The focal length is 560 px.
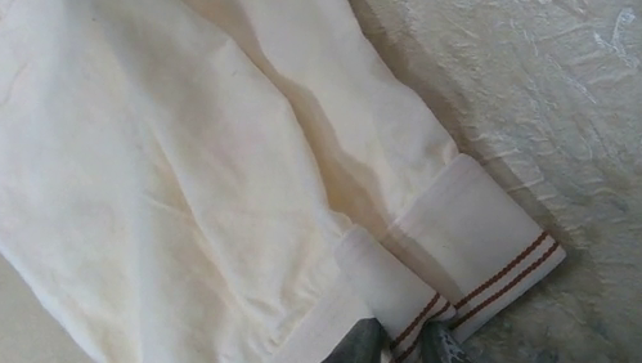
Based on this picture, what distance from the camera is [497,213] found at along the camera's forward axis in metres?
0.134

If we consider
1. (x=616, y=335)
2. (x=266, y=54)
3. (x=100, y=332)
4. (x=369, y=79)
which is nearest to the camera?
(x=616, y=335)

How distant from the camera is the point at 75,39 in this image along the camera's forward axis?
0.208 m

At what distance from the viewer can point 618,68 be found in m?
0.114

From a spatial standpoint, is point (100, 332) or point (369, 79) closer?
point (369, 79)

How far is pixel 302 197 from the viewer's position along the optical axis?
0.559 ft

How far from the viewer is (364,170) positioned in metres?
0.156

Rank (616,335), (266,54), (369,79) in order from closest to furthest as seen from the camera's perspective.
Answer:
1. (616,335)
2. (369,79)
3. (266,54)

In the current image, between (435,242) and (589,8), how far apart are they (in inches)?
2.67

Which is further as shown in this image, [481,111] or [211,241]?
[211,241]

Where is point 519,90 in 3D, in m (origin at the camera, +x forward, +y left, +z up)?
(0.129, -0.047, 0.022)

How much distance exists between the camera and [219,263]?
0.633 ft

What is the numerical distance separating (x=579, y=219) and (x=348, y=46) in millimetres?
76

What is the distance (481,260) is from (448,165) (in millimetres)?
26

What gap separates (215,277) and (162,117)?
2.17 inches

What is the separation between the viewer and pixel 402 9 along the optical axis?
0.145 meters

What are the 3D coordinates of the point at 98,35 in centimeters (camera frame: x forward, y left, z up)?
(19.7, 7.2, 4.8)

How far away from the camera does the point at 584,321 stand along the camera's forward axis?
126 millimetres

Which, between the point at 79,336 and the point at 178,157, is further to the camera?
the point at 79,336

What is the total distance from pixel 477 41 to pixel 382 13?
2.9cm

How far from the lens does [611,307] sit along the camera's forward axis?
12.2 centimetres

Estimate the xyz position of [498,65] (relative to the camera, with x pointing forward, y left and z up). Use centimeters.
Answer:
(13.1, -4.3, 2.8)
